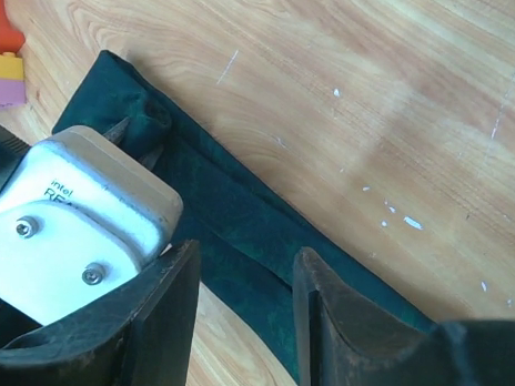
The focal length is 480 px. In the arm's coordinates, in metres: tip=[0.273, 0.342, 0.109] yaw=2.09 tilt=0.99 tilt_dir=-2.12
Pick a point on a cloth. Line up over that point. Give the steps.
Cloth: at (249, 227)
Spot straight below the gripper: (369, 224)
Error right in the picture ≈ -0.067 m
Error up in the picture ≈ -0.006 m
Picture right, in the arm's axes = (cos(yaw), sin(yaw)) = (cos(2.09), sin(2.09)) = (-0.496, 0.868)
Picture up, in the arm's axes = (-sin(yaw), cos(yaw)) = (-0.868, -0.496)
Move = error right · picture right + error up · picture up = -0.067 · (-0.496, 0.868) + (-0.006) · (-0.868, -0.496) = (0.038, -0.055) m
Goal = tip + move = (0.273, 0.342) + (0.038, -0.055) = (0.311, 0.287) m
Distance to move = √(0.038² + (-0.055)²) = 0.067 m
Already lined up (within 0.02 m)? 0.067 ≥ 0.02, so no
